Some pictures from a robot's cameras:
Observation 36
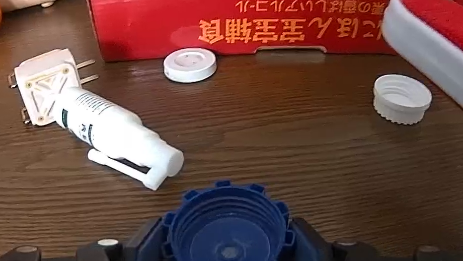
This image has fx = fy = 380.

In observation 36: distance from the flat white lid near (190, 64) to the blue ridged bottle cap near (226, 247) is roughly 0.168 metres
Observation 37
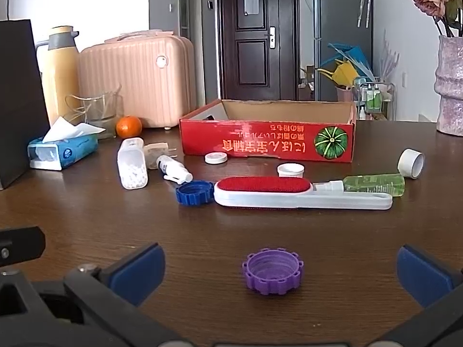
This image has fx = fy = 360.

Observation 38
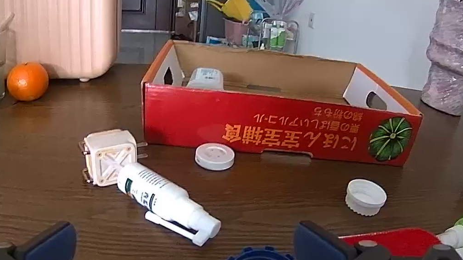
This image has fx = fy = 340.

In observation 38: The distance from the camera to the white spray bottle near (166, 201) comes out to 0.258 metres.
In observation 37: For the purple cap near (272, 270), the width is 0.053 metres.
